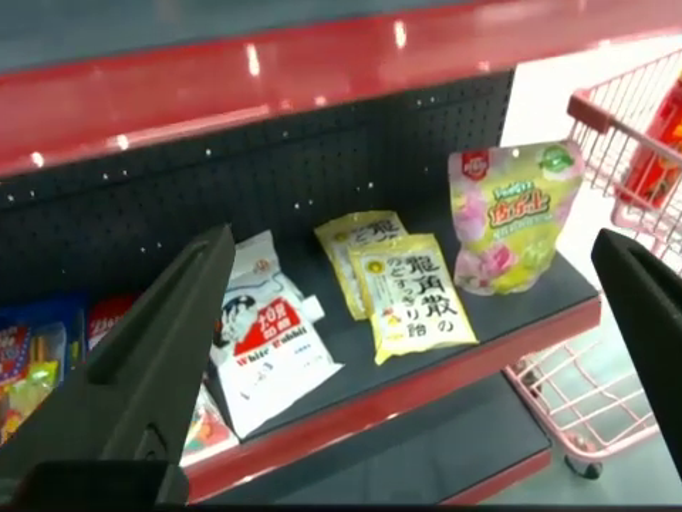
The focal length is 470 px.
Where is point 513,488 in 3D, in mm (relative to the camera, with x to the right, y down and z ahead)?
(350, 472, 908)

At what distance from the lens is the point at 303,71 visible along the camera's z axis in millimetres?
244

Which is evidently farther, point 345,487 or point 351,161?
point 345,487

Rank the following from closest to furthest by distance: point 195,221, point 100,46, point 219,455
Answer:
point 100,46, point 219,455, point 195,221

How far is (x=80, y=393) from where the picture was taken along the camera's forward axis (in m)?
0.079

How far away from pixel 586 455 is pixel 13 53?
983 millimetres

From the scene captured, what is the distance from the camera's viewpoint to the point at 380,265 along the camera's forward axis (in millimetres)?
643

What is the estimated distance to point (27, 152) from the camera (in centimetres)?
22.2

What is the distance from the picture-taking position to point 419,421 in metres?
0.916

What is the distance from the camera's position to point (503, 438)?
880mm

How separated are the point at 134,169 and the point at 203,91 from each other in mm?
383

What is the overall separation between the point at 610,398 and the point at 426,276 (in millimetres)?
673

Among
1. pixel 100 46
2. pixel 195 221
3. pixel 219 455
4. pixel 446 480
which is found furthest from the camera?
pixel 446 480

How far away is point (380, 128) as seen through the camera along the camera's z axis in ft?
2.161

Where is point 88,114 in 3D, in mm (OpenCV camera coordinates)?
(-115, -65, 225)

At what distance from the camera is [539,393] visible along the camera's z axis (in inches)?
35.42

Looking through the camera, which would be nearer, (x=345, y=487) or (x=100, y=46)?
(x=100, y=46)

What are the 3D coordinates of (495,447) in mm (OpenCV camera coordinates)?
(298, 371, 871)

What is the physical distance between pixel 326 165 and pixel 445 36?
41.5cm

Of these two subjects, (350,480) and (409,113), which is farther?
(350,480)

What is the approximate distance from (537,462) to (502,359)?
0.424 meters

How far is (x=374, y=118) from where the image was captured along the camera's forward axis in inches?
25.38

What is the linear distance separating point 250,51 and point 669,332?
0.713 ft
